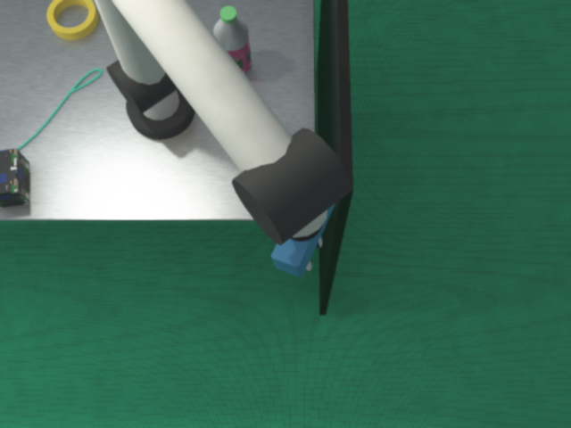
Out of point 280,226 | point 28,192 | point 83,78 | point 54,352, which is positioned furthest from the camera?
point 54,352

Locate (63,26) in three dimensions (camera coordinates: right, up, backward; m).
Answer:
(-0.478, 0.405, -1.470)

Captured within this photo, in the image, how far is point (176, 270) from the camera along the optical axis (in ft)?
7.326

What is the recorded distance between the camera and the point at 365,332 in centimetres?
215.8

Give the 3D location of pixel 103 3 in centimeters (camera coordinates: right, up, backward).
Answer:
(-26.3, 30.4, -98.1)

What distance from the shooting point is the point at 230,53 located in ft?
4.345

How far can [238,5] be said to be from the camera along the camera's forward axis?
4.859 feet

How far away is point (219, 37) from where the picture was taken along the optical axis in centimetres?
129.6

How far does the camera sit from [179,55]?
2.781 ft

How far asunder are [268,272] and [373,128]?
631 millimetres

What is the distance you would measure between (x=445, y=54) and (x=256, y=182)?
73.21 inches

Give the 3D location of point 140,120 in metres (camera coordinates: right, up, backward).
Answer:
(-0.288, 0.185, -1.353)

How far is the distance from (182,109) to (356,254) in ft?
3.422

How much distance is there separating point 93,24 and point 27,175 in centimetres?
36.1

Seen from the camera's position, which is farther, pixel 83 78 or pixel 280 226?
pixel 83 78

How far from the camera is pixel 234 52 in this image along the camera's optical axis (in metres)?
1.322

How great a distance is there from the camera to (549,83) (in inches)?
96.13

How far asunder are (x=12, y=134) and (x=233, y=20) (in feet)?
1.688

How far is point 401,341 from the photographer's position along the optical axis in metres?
2.147

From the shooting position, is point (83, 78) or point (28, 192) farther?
point (83, 78)

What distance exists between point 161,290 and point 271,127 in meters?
1.466

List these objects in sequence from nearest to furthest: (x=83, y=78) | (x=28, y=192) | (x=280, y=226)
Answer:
(x=280, y=226) < (x=28, y=192) < (x=83, y=78)
